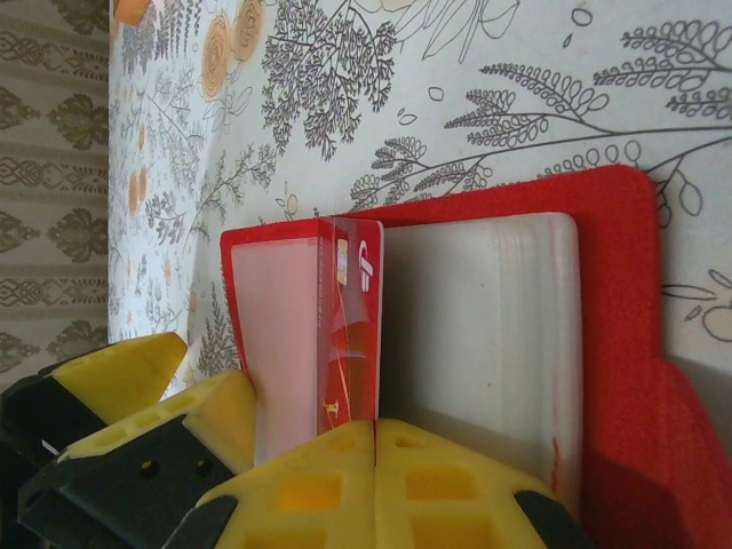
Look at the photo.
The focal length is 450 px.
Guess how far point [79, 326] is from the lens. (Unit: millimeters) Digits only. 563
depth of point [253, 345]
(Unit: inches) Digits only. 6.6
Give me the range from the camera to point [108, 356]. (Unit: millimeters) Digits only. 235
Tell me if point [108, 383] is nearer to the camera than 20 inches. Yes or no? Yes
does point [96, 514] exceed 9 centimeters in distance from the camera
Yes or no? Yes
